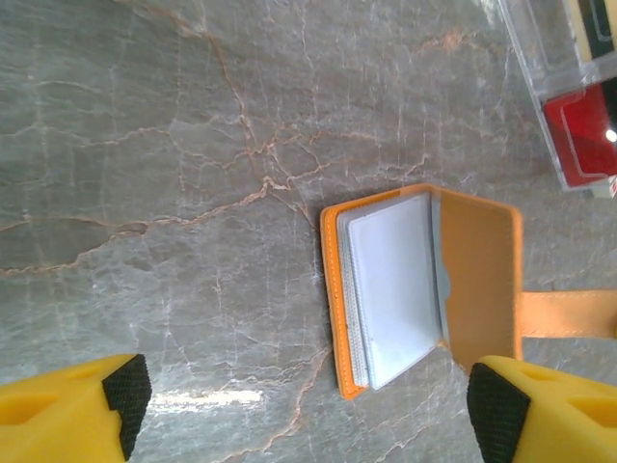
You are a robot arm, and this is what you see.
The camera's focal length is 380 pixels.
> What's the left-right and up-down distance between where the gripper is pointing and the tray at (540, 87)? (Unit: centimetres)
right: 17.3 cm, up: 4.7 cm
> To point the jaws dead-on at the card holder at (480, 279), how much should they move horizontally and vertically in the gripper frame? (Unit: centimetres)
right: 8.3 cm, down: 2.7 cm
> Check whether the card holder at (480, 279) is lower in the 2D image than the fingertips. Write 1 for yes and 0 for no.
0
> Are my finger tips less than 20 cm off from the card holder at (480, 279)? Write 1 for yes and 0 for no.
1
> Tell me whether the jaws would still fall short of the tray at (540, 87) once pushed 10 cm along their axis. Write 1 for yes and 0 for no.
1
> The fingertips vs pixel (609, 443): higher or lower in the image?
higher
